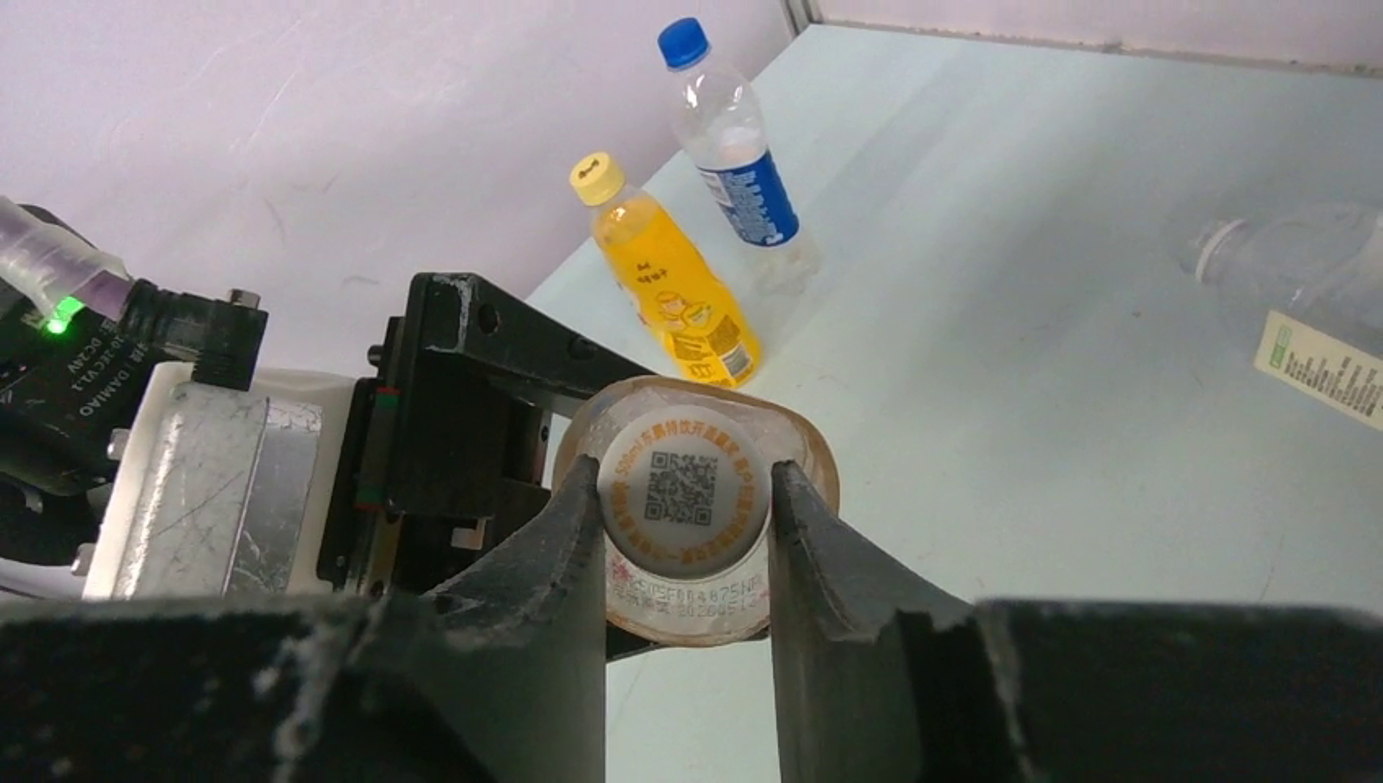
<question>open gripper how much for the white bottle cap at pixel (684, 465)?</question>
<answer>2.9 centimetres.</answer>
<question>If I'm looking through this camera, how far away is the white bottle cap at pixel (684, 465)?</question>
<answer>12.0 centimetres.</answer>
